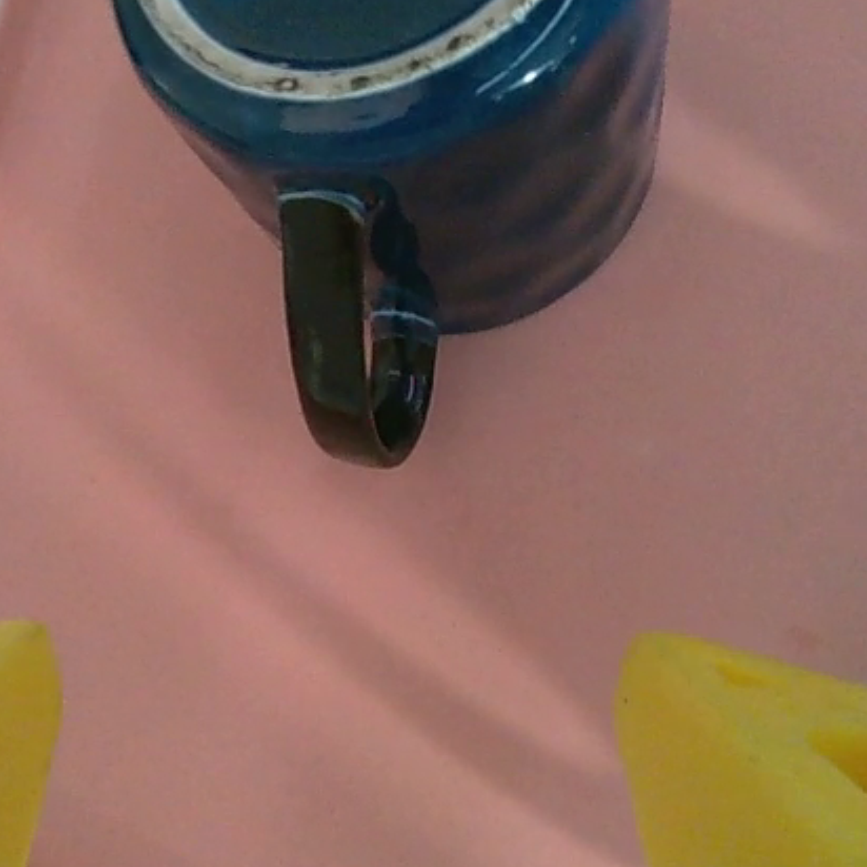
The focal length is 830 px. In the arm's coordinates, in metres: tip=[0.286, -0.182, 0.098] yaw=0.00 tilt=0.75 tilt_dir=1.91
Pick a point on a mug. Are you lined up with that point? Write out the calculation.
Mug: at (424, 93)
Spot straight below the gripper: (458, 627)
Error right in the image: about 0.010 m (measured parallel to the ground, though from here the point appears left of the landing spot)
Error up in the image: about 0.072 m
Image right, in the arm's axes = (cos(yaw), sin(yaw)) = (cos(0.00), sin(0.00)) = (1.000, 0.000)
Image up, in the arm's axes = (-sin(yaw), cos(yaw)) = (0.000, 1.000)
Move = error right * image right + error up * image up = 0.010 * (1.000, 0.000) + 0.072 * (0.000, 1.000) = (0.010, 0.072) m
Target = tip + move = (0.286, -0.182) + (0.010, 0.072) = (0.296, -0.110) m
Distance to move = sqrt(0.010^2 + 0.072^2) = 0.073 m
Lined up (within 0.02 m)? 0.073 >= 0.02, so no
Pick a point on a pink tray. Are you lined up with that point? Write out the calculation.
Pink tray: at (339, 672)
Spot straight below the gripper: (458, 627)
Error right in the image: about -0.026 m
Error up in the image: about -0.010 m
Image right, in the arm's axes = (cos(yaw), sin(yaw)) = (cos(0.00), sin(0.00)) = (1.000, 0.000)
Image up, in the arm's axes = (-sin(yaw), cos(yaw)) = (0.000, 1.000)
Move = error right * image right + error up * image up = -0.026 * (1.000, 0.000) + (-0.010) * (0.000, 1.000) = (-0.026, -0.010) m
Target = tip + move = (0.286, -0.182) + (-0.026, -0.010) = (0.260, -0.192) m
Distance to move = sqrt((-0.026)^2 + (-0.010)^2) = 0.028 m
Lined up (within 0.02 m)? 0.028 >= 0.02, so no
